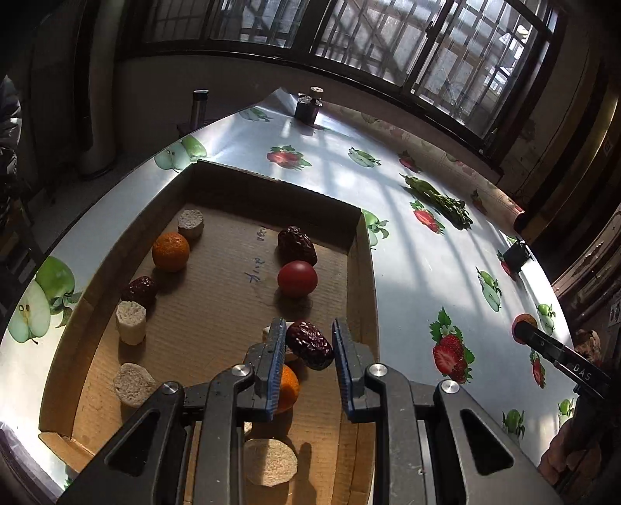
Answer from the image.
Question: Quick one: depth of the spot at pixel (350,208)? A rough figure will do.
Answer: Roughly 0.26 meters.

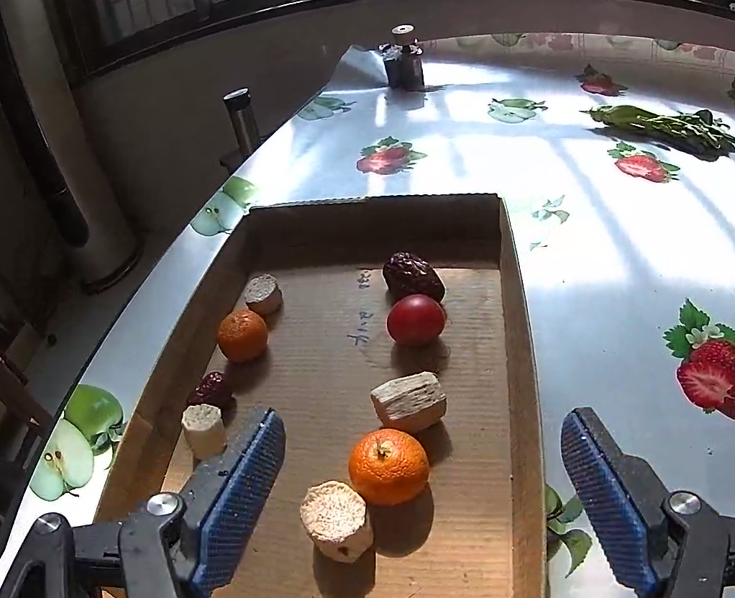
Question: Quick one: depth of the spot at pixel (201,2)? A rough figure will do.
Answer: Roughly 1.30 meters.

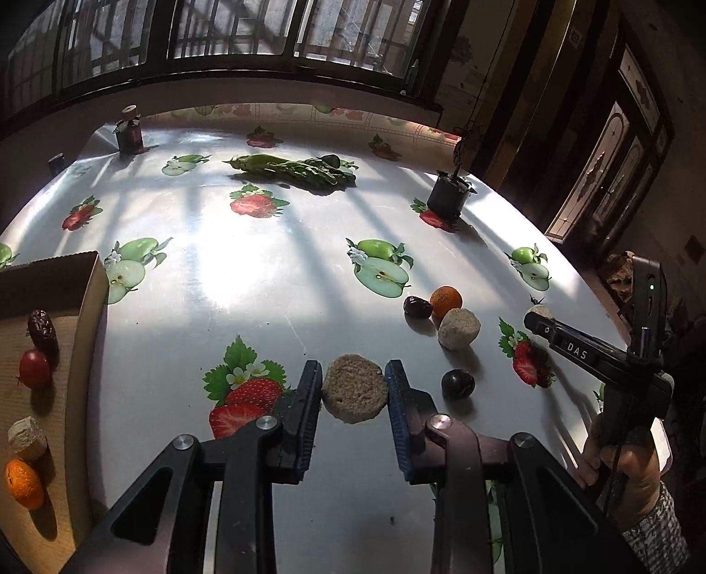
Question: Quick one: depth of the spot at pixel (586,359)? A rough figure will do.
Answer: Roughly 0.15 meters.

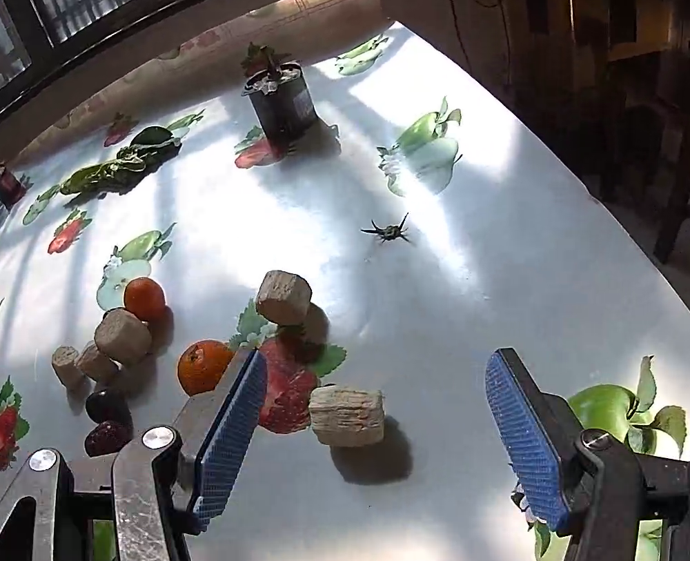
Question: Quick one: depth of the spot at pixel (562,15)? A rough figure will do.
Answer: Roughly 0.92 meters.

